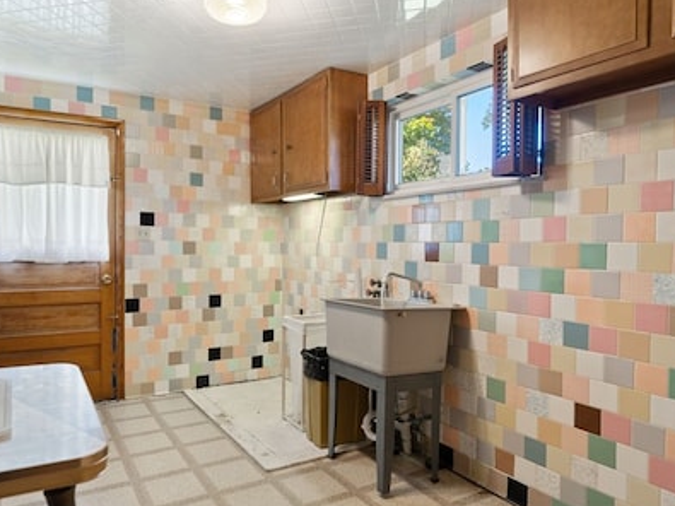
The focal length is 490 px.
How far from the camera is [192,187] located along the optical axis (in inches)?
146

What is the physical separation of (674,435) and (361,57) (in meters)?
2.27

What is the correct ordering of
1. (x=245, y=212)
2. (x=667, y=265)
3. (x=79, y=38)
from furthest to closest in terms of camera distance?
(x=245, y=212) → (x=79, y=38) → (x=667, y=265)

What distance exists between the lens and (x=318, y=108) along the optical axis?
308cm

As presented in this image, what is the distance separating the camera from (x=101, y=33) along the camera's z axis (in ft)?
7.99

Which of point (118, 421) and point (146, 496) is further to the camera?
point (118, 421)

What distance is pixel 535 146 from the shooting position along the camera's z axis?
210cm

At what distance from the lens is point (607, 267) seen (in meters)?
1.93

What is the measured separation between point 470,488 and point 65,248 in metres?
2.84

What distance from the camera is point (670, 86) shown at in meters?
1.76

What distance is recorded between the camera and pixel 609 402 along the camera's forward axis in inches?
76.1

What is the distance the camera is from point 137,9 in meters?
2.19

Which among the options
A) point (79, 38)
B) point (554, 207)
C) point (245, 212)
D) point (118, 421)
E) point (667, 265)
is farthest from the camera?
point (245, 212)

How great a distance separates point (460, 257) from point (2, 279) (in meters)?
2.86

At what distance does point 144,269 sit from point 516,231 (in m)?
2.57

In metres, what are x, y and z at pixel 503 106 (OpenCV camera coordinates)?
(0.68, -0.62, 2.14)

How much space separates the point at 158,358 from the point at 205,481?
4.85 feet

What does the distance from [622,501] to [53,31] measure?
3275 millimetres

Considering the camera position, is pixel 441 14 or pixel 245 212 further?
pixel 245 212

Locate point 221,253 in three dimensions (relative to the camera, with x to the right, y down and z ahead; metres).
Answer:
(-0.95, 0.01, 3.87)

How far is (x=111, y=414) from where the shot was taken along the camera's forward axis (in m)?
3.13

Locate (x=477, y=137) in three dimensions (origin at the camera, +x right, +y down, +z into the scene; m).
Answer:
(0.69, -0.58, 2.55)
